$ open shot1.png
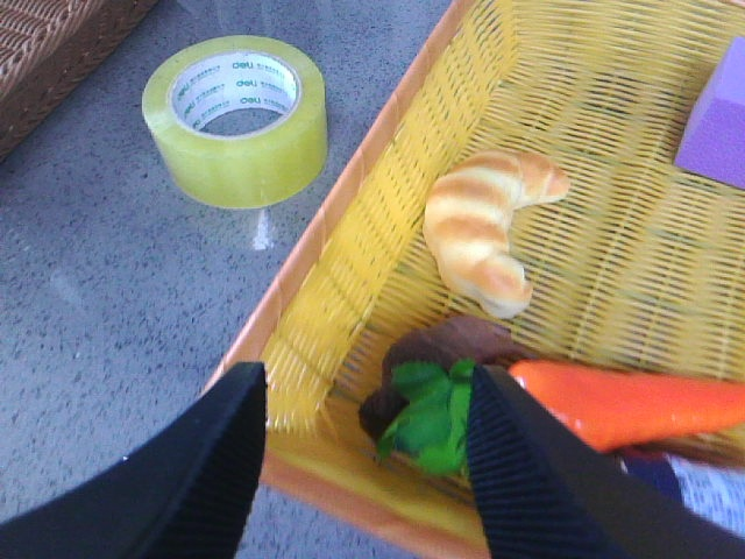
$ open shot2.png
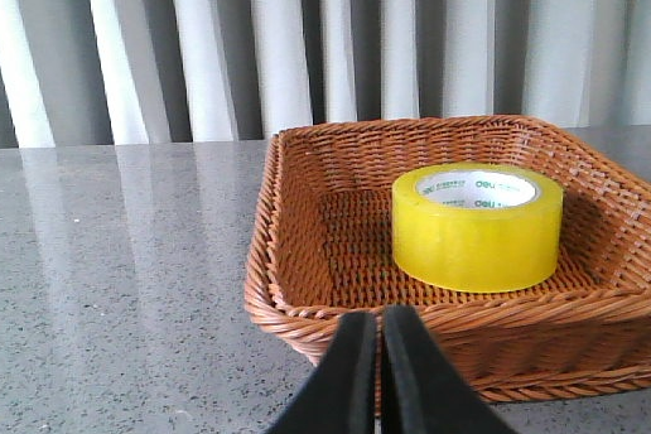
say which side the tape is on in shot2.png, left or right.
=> Right.
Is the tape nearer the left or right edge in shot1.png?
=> Left.
